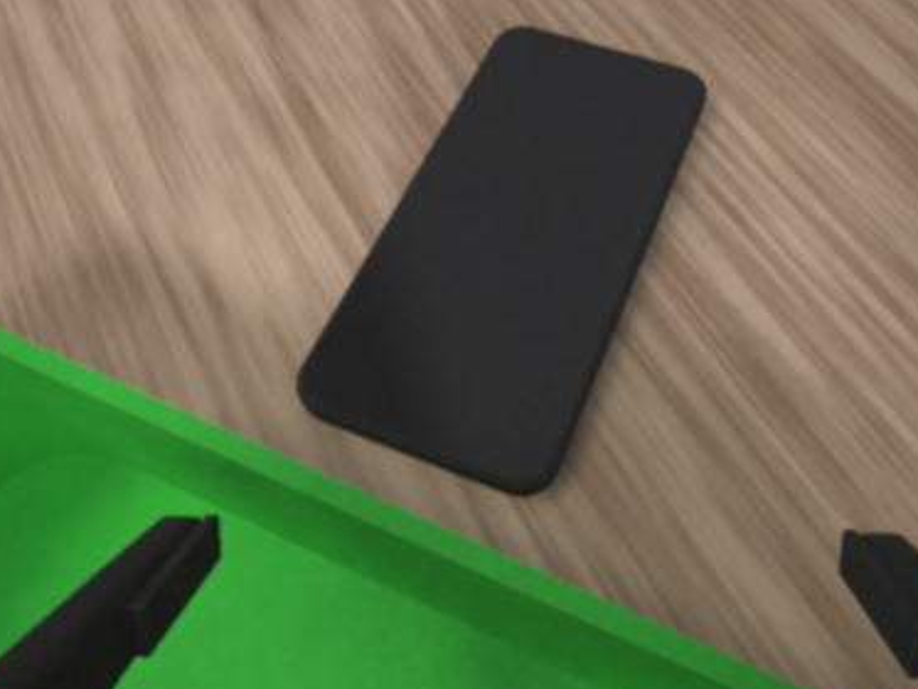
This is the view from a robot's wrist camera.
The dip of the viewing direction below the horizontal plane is 62°.
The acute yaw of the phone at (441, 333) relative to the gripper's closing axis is 69°.
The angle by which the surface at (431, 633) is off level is 0°.
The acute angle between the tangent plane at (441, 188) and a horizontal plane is 0°.
